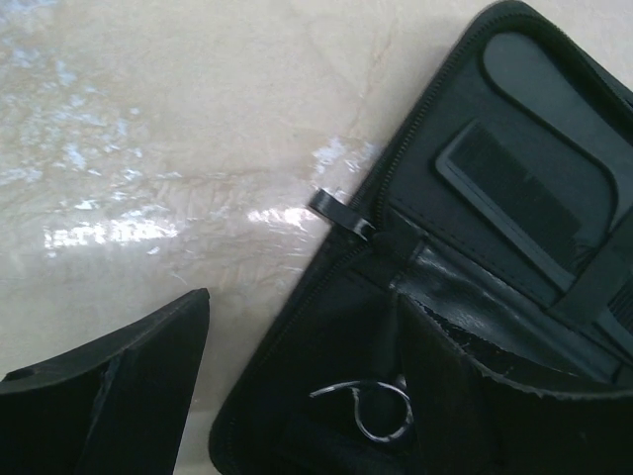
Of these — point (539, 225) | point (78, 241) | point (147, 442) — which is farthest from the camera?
point (539, 225)

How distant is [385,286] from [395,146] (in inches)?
2.20

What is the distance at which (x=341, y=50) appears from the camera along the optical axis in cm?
16.3

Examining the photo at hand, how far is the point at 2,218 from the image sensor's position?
139mm

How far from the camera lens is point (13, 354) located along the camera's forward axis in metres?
0.139

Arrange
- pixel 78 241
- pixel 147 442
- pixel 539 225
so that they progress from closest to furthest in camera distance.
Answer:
1. pixel 147 442
2. pixel 78 241
3. pixel 539 225

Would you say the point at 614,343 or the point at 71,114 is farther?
the point at 614,343

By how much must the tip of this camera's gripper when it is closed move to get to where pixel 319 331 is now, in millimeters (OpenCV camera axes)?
(7, 11, 4)

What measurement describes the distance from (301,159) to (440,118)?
0.058 metres

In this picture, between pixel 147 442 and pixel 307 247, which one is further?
pixel 307 247

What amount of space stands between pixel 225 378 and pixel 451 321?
96mm

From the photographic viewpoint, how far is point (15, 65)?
0.460ft

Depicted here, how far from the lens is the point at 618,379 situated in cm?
17.6

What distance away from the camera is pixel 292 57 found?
0.159 meters

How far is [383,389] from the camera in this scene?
0.153 meters

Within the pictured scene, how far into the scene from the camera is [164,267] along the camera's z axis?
0.488ft

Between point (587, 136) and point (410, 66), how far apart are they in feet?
0.265

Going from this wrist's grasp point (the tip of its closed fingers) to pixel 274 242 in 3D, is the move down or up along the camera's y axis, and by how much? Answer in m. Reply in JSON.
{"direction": "up", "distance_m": 0.023}

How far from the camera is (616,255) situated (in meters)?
0.171

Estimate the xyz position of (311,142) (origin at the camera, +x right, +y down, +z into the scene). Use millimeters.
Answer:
(-5, -41, 160)

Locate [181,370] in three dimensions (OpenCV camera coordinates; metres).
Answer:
(-0.043, 0.040, 0.118)

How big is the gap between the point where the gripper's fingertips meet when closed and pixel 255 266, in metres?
0.025

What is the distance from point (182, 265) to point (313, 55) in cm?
10.1

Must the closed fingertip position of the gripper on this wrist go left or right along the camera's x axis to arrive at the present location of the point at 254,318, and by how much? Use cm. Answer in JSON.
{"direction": "left", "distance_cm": 1.9}

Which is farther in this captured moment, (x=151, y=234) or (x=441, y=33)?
(x=441, y=33)

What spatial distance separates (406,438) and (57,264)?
0.494 ft

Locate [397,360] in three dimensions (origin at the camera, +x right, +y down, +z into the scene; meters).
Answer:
(0.030, 0.048, 0.155)
